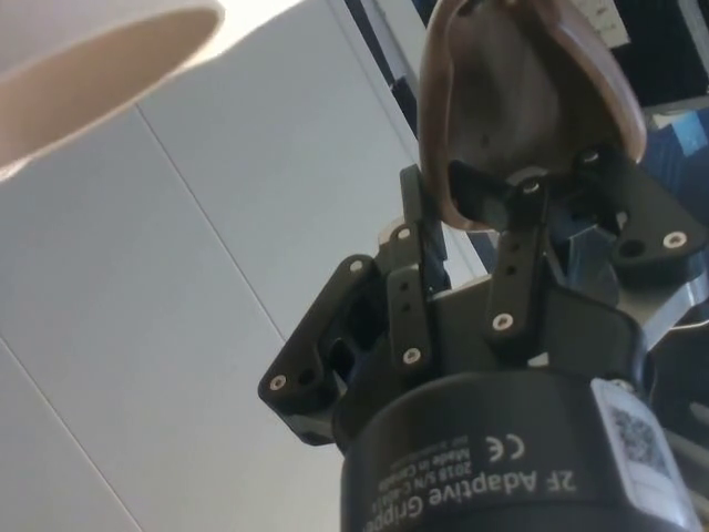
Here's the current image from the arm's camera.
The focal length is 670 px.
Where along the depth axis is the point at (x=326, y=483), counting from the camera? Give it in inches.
It's about 51.6in away.
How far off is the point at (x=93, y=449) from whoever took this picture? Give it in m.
I'd say 1.192m.
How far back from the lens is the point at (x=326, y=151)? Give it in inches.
Its depth is about 46.7in.
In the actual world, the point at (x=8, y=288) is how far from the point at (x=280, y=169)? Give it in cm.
Roughly 48.8cm in a straight line.
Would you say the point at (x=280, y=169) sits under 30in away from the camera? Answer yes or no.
no
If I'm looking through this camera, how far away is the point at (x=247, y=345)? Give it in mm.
Roughly 1224mm.
